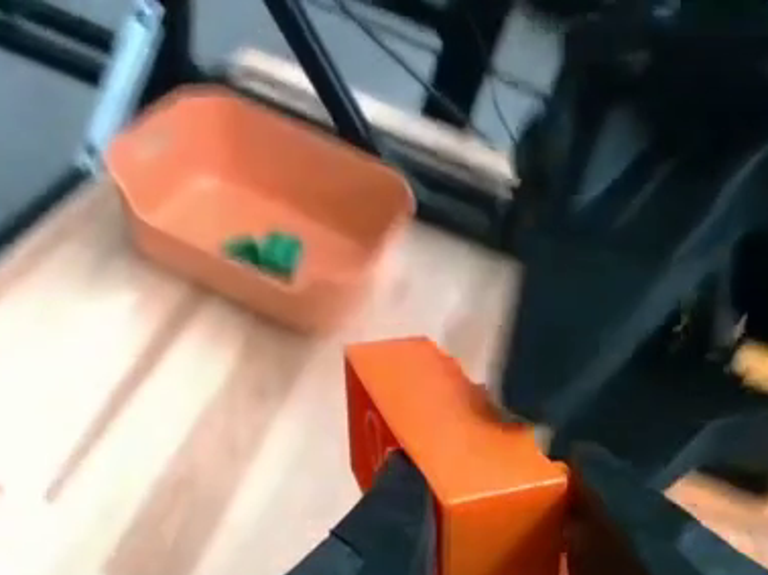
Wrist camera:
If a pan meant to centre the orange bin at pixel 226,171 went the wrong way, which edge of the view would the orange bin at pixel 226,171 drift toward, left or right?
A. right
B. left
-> B. left
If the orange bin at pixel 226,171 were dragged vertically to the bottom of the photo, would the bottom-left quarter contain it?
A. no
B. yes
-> B. yes
